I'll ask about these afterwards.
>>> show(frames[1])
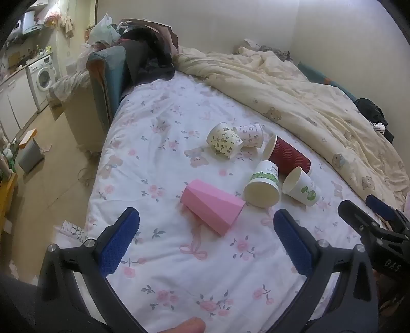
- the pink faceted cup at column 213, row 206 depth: 233 mm
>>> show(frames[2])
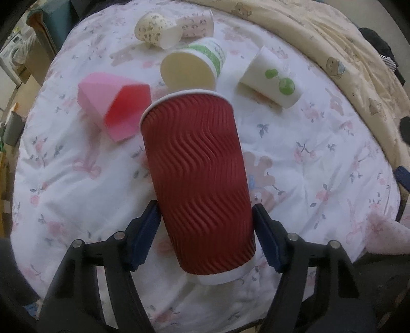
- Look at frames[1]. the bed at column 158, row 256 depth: 208 mm
